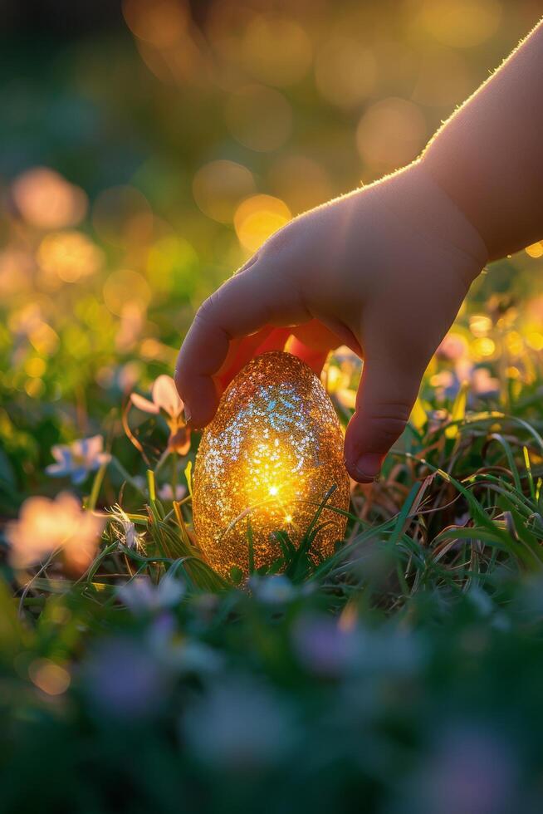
the white flower at x=54, y=532 camera range: 31 cm
the glittery egg at x=269, y=466 observed depth: 30 cm
nearest pick (point x=285, y=374, point x=490, y=651): point x=490, y=651
3D distance between the glittery egg at x=269, y=466 and the white flower at x=54, y=532: 6 cm
point-to-point distance point x=490, y=651–point x=506, y=126: 14 cm
